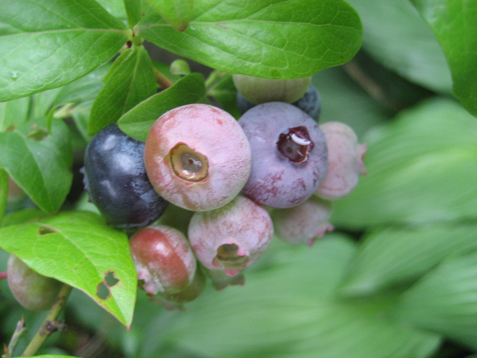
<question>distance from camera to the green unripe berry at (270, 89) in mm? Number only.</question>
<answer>76</answer>
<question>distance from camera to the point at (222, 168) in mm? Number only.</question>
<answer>63</answer>
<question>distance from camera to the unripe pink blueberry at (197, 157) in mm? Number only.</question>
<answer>65</answer>
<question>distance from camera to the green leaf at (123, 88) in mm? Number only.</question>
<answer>71</answer>
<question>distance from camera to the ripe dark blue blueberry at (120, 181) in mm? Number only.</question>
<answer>70</answer>
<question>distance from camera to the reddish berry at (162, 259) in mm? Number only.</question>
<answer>71</answer>
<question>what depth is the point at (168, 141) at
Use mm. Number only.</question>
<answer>63</answer>
